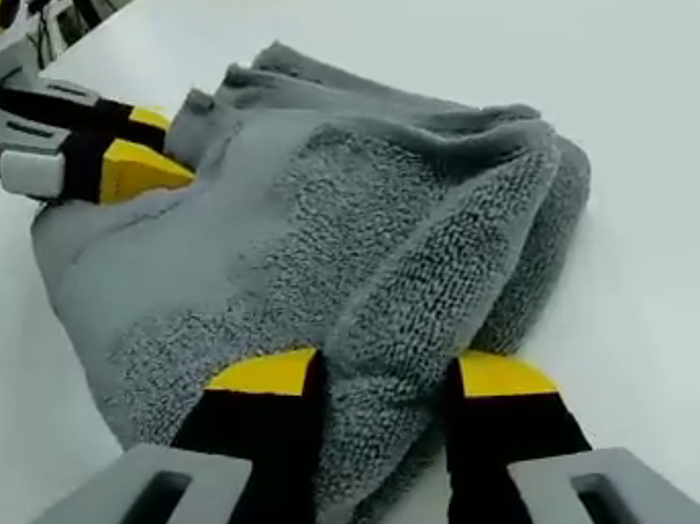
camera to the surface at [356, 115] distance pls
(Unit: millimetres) 154 mm
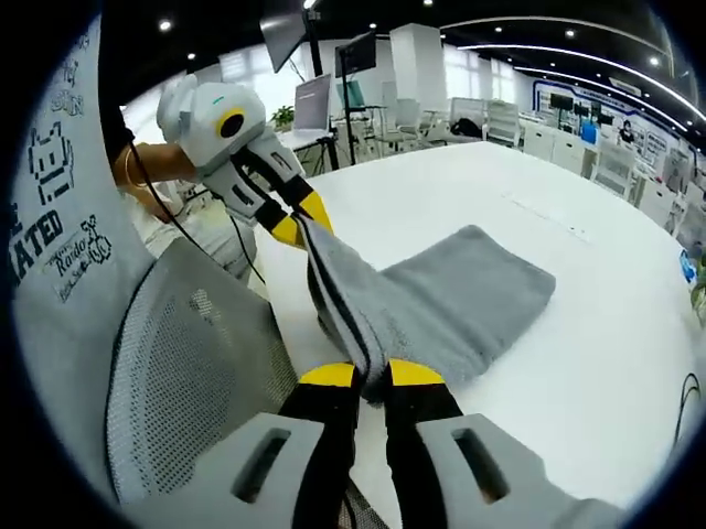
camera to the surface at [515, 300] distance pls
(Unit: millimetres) 251 mm
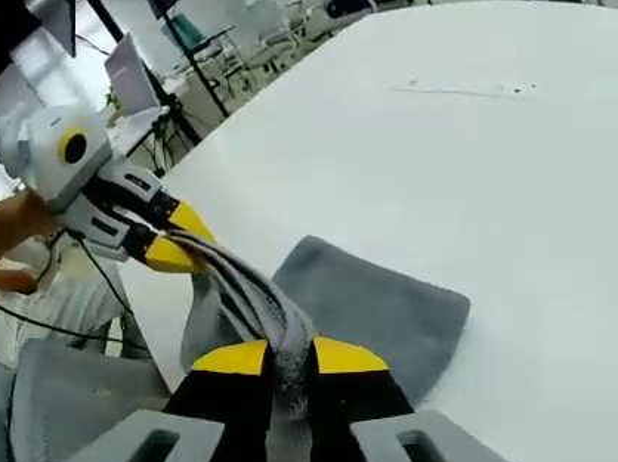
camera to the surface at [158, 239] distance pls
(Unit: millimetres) 217 mm
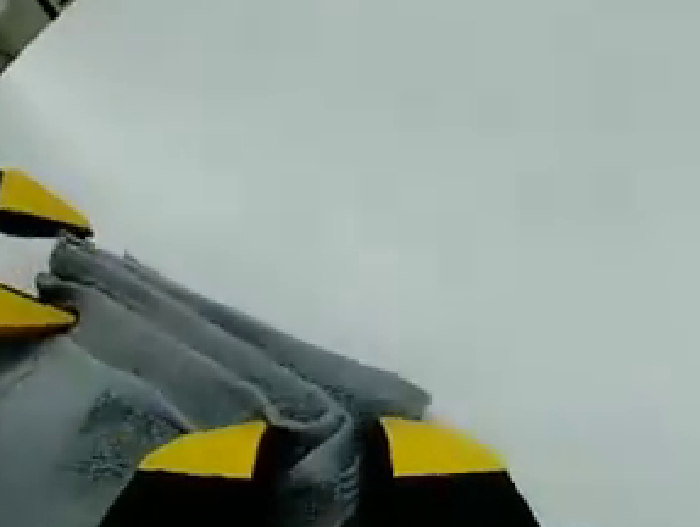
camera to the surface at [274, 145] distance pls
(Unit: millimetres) 254 mm
